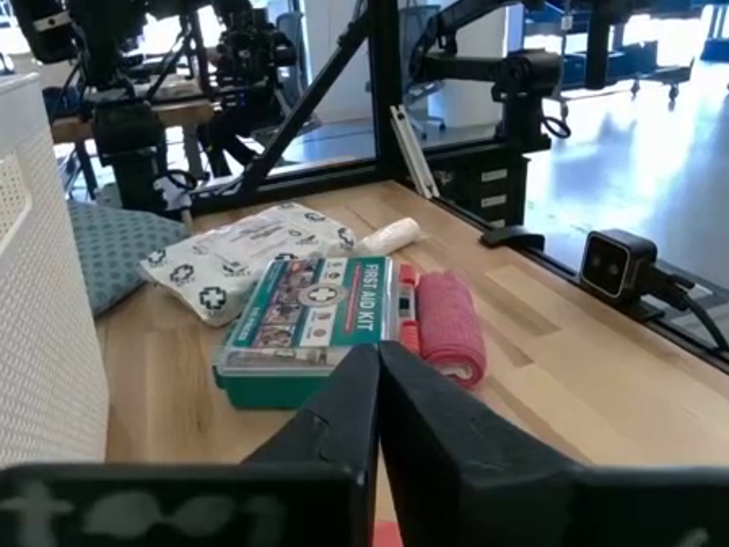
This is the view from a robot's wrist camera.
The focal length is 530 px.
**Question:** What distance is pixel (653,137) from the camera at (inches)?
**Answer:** 158.1 inches

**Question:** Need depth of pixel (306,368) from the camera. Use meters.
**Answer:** 0.332 meters

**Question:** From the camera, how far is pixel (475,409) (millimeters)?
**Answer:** 75 millimeters

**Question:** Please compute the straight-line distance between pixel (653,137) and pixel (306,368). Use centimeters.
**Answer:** 440.7 centimeters

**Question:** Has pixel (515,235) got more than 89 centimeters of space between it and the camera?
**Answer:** No

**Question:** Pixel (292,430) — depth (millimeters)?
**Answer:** 67 millimeters

